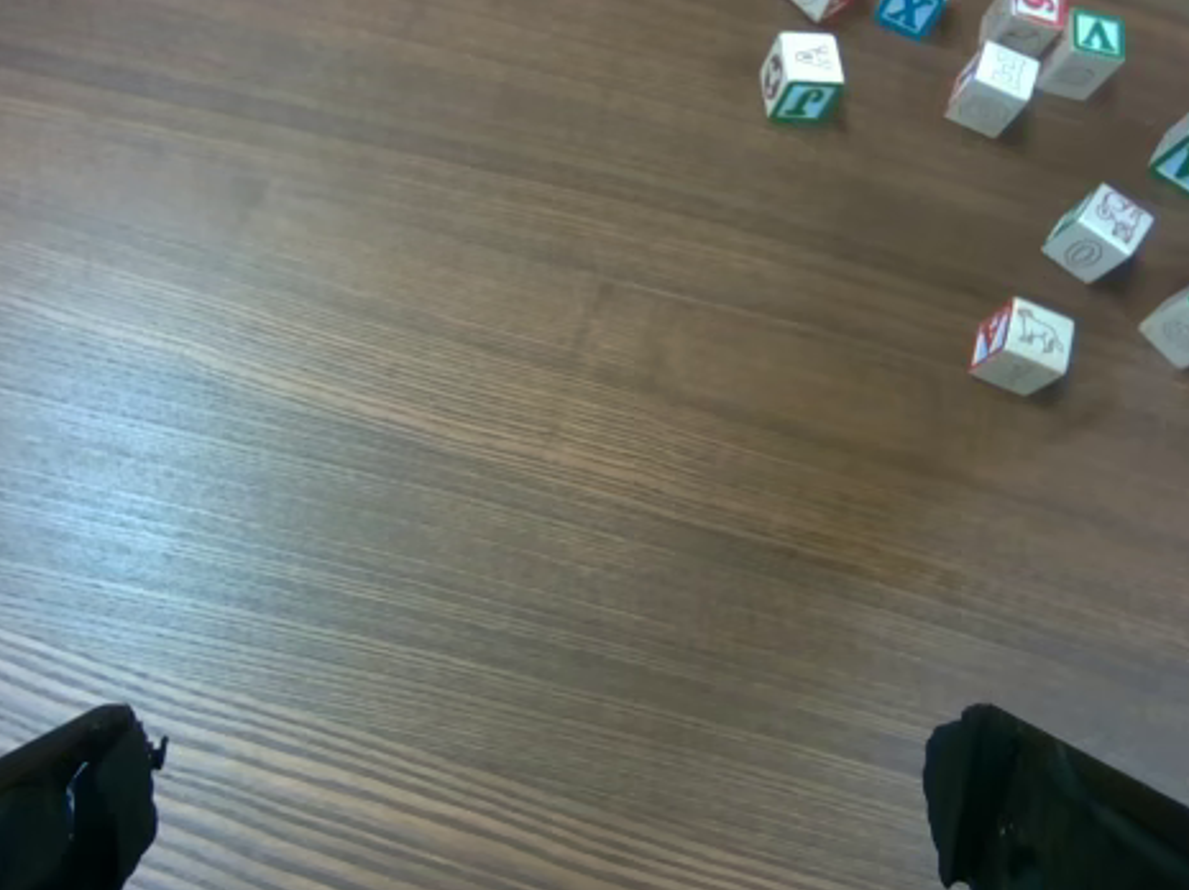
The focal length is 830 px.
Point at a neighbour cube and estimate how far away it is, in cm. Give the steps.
Position in the image: (1095, 239)
Edges: (1069, 212), (1128, 257)
Size in the image = sqrt((1128 - 1069)^2 + (257 - 212)^2) = 74 px
True size: about 3.5 cm
Depth = focal length * true size / size in the image = 830 * 3.5 / 74 = 39.3 cm
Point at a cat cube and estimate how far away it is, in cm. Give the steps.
Position in the image: (993, 88)
Edges: (961, 75), (1024, 103)
Size in the image = sqrt((1024 - 961)^2 + (103 - 75)^2) = 69 px
True size: about 3.5 cm
Depth = focal length * true size / size in the image = 830 * 3.5 / 69 = 42.1 cm
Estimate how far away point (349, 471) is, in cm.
35.2
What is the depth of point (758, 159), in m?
0.429
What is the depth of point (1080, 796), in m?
0.073
